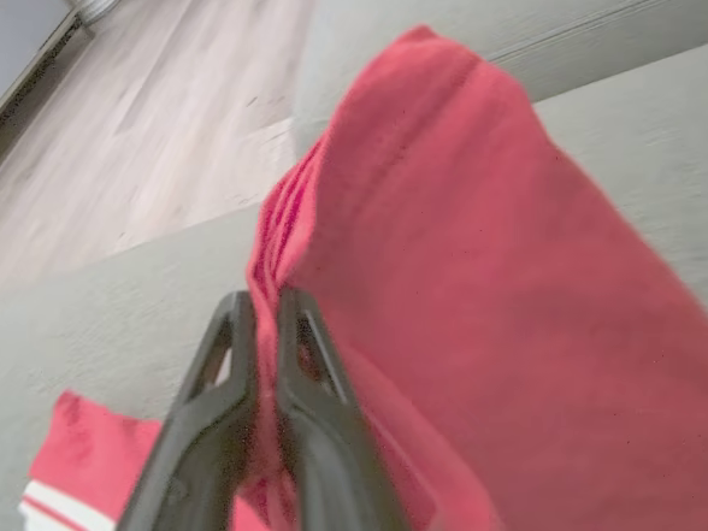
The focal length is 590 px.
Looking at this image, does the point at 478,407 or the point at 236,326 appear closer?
the point at 236,326

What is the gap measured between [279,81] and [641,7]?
1.09 metres

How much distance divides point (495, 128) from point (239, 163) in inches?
45.46

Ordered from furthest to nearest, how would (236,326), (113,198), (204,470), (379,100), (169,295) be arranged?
(113,198)
(169,295)
(379,100)
(236,326)
(204,470)

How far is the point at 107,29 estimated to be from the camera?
8.867 feet

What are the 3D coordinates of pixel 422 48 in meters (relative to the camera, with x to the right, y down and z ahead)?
(0.015, -0.050, 0.139)

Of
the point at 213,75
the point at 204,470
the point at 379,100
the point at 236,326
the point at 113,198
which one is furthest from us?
the point at 213,75

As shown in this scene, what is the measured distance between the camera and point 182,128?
152.2cm

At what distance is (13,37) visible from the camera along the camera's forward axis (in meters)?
2.31

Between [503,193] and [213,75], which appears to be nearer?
[503,193]

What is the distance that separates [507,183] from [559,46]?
34.9cm

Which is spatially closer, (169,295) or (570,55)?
(169,295)

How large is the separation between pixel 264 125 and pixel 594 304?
122.1cm

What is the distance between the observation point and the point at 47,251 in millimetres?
1449

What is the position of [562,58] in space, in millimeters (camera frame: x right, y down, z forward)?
(146, -147, 446)

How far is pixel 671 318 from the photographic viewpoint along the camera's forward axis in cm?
15.8

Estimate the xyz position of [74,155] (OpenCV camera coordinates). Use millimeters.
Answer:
(-911, -360, 1820)

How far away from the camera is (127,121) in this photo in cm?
177.7

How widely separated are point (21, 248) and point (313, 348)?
1.73 m

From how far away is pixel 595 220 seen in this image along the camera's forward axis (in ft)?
0.49

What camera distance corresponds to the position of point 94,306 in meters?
0.42

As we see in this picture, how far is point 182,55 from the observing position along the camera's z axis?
1.91 metres

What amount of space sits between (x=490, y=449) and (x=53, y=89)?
2908 mm
